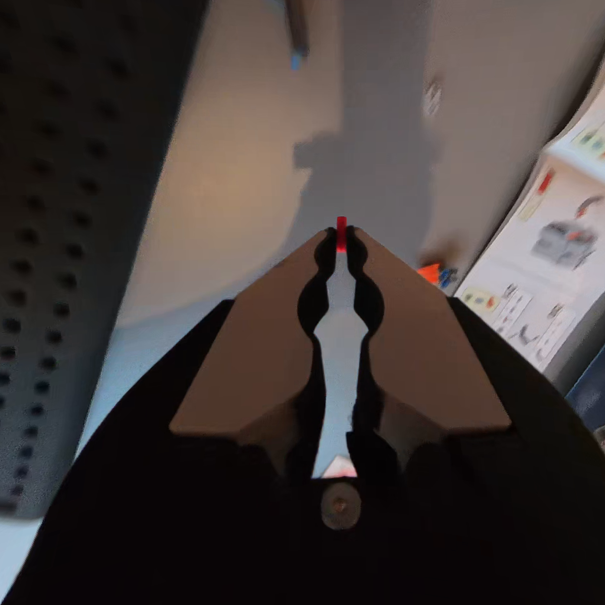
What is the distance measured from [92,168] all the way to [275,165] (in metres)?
0.101

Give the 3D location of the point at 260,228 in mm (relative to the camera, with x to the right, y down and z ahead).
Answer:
(-26, -53, 242)

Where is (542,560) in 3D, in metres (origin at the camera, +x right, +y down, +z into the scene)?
(0.031, 0.033, 0.045)

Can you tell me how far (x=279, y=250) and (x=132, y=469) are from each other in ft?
0.641

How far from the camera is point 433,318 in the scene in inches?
3.40

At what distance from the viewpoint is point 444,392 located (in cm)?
7.0

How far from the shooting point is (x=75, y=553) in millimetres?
58

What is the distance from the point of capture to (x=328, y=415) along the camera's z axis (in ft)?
1.078

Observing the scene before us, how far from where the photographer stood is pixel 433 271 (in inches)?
9.88

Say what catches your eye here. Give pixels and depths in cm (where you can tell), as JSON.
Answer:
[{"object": "open instruction booklet", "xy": [583, 207], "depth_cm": 22.5}, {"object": "small red pin", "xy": [341, 235]}, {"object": "dark studded board", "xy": [43, 116], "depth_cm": 18.9}, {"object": "small grey connector", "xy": [431, 93], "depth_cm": 19.7}, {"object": "grey angled beam", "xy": [295, 24], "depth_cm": 17.4}]

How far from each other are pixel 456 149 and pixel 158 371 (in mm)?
223

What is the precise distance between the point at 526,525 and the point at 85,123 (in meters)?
0.238

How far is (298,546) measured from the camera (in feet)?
0.167

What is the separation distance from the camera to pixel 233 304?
0.098 m

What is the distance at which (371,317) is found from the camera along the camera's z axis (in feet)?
0.331
